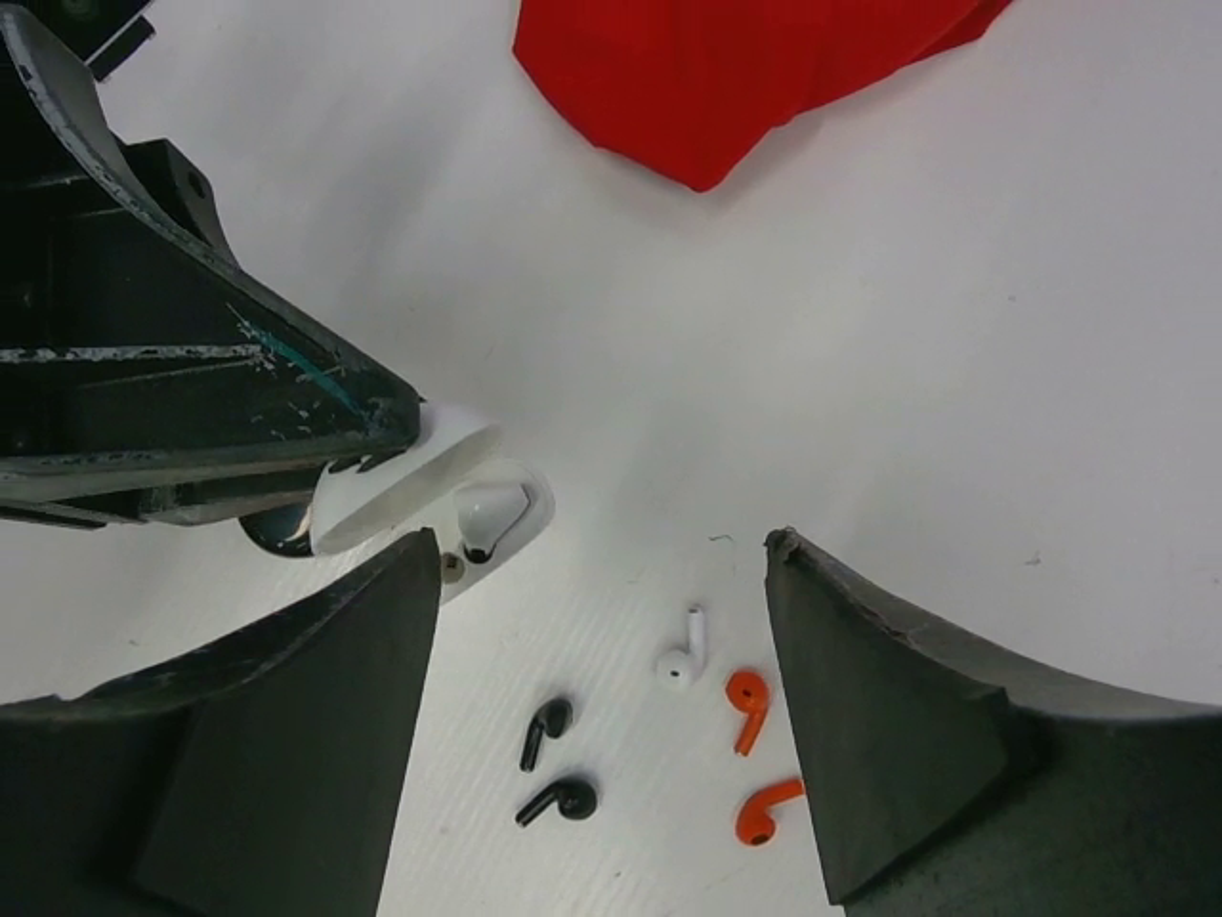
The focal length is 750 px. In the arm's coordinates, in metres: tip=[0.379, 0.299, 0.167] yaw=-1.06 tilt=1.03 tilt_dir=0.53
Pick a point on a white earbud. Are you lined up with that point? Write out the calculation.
White earbud: pixel (680, 667)
Where the gripper would land if lowered straight down: (616, 556)
Offset right in the picture ~ 0.025 m
Offset up in the picture ~ -0.044 m
Picture right, in the arm's axes = (cos(yaw), sin(yaw)) = (cos(-1.06), sin(-1.06)) = (0.489, -0.872)
Picture up, in the arm's axes = (-sin(yaw), cos(yaw)) = (0.872, 0.489)
Move = offset right * picture right + offset up * picture up = 0.025 * (0.489, -0.872) + (-0.044) * (0.872, 0.489) = (-0.026, -0.043) m
New position = tip + move = (0.379, 0.299) + (-0.026, -0.043) = (0.353, 0.256) m
Distance to move = sqrt((-0.026)**2 + (-0.043)**2) = 0.050 m
Lined up (within 0.02 m)? 0.050 >= 0.02, so no
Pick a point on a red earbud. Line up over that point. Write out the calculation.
Red earbud: pixel (757, 826)
Where the gripper would land if lowered straight down: (616, 556)
Offset right in the picture ~ 0.052 m
Offset up in the picture ~ -0.101 m
Picture right, in the arm's axes = (cos(yaw), sin(yaw)) = (cos(-1.06), sin(-1.06)) = (0.489, -0.872)
Picture up, in the arm's axes = (-sin(yaw), cos(yaw)) = (0.872, 0.489)
Move = offset right * picture right + offset up * picture up = 0.052 * (0.489, -0.872) + (-0.101) * (0.872, 0.489) = (-0.063, -0.095) m
New position = tip + move = (0.379, 0.299) + (-0.063, -0.095) = (0.316, 0.204) m
Distance to move = sqrt((-0.063)**2 + (-0.095)**2) = 0.114 m
Lined up to begin with (within 0.02 m)? 0.114 >= 0.02, so no
